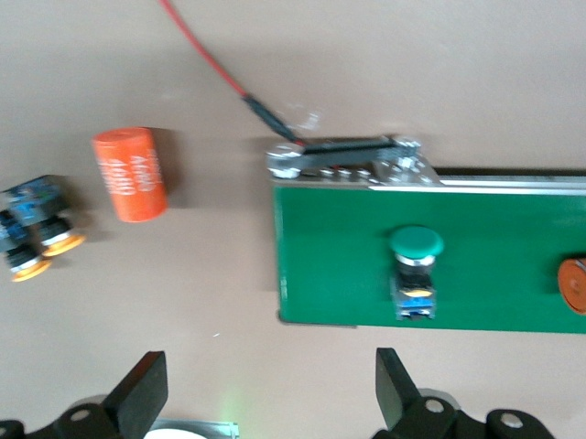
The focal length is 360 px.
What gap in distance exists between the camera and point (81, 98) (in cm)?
32.5

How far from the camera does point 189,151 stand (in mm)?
345

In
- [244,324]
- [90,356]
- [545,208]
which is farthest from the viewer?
[90,356]

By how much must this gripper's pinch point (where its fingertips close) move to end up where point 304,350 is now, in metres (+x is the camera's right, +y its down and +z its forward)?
(0.022, 0.109, 0.311)

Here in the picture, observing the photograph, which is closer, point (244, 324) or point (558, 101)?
point (558, 101)

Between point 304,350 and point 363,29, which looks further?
point 304,350

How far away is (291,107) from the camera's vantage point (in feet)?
1.034

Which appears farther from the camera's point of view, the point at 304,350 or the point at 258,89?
the point at 304,350

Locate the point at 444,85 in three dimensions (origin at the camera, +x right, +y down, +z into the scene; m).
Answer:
(0.125, -0.116, 0.297)

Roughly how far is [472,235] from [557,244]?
0.070 m

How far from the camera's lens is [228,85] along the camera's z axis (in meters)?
0.310

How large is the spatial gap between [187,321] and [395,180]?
33.0cm

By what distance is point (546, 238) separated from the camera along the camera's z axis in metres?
0.286

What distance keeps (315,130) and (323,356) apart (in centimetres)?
30.7

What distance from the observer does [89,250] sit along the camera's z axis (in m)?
0.417

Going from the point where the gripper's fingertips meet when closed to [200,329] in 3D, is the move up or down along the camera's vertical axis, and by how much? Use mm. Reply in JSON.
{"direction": "down", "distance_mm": 79}

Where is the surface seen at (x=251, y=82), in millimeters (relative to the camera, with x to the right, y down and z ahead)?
(-39, -122, 307)

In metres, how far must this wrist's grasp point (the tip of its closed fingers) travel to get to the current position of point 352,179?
0.161

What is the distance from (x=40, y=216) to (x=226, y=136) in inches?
8.16

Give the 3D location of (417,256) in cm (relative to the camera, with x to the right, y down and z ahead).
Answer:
(9.9, 2.7, 28.9)

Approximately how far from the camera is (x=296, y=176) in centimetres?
28.3

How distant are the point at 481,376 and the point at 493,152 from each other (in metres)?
0.323

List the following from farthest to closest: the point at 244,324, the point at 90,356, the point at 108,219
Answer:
the point at 90,356 → the point at 244,324 → the point at 108,219

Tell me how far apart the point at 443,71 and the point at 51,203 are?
39.4 centimetres

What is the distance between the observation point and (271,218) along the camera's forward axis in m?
0.375

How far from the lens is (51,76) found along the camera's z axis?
317 millimetres

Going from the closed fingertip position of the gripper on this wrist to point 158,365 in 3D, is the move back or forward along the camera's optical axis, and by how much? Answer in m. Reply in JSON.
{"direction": "back", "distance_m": 0.023}
